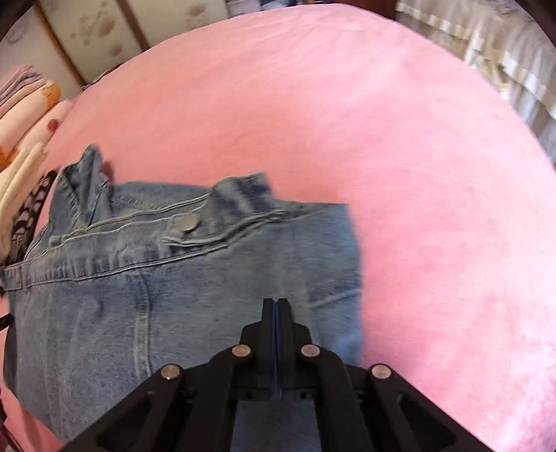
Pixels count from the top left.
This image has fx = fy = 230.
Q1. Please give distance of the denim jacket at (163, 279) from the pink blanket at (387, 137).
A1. 8.7 inches

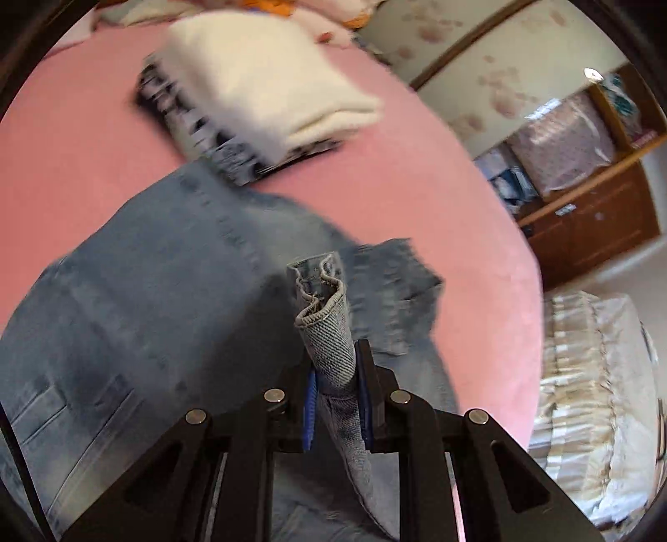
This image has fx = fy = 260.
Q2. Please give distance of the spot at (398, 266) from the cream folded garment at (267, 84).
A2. 11.3 inches

